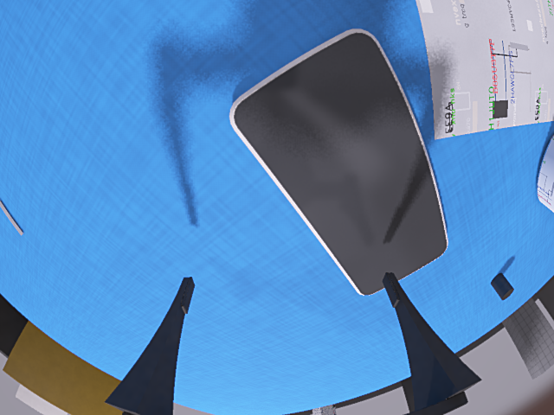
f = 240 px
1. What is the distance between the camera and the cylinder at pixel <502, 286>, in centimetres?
16.2 cm.
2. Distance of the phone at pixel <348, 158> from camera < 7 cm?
No.
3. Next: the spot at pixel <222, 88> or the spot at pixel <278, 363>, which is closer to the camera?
The spot at pixel <222, 88>.
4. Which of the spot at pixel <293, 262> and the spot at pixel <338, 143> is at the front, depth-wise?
The spot at pixel <338, 143>.
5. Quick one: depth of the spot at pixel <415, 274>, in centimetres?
15.9 cm.
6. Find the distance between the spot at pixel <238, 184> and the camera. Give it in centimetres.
11.9 cm.
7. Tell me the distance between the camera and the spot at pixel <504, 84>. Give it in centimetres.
8.5 cm.
